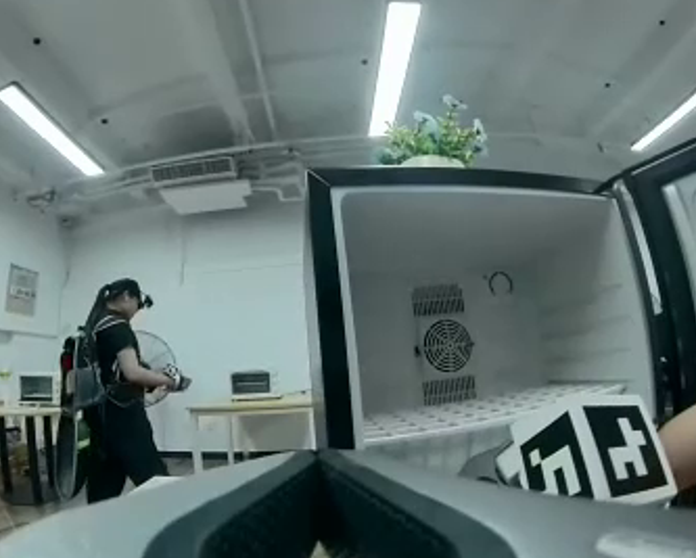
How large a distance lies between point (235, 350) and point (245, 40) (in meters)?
2.961

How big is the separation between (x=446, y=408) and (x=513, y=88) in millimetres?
4003

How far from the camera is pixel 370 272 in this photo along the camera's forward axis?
1.616 ft

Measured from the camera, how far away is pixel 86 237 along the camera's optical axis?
131.34 inches

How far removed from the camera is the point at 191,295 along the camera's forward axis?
10.841 ft

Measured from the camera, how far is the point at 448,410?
0.398 m

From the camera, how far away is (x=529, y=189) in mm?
328

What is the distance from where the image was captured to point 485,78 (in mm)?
3027

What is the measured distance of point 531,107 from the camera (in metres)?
3.462

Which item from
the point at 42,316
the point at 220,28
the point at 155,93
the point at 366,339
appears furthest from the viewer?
the point at 42,316

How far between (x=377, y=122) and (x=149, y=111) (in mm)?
2162

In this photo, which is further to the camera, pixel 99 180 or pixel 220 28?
pixel 99 180

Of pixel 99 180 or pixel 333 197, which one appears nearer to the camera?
pixel 333 197

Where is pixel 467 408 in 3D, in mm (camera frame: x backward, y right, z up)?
(-400, 164, -172)

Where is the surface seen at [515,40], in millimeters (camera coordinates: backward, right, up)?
(-2555, 1665, 2298)

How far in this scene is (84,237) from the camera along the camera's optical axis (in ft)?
10.944

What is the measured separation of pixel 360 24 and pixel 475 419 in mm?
2999

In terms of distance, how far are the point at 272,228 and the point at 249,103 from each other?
1.381 m

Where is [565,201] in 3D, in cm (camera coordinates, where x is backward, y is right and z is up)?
(-34.7, 26.2, 9.5)

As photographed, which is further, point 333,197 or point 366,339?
point 366,339

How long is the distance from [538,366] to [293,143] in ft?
9.001

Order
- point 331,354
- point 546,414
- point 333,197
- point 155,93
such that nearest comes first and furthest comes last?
1. point 546,414
2. point 331,354
3. point 333,197
4. point 155,93

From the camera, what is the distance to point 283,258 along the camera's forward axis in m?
3.485
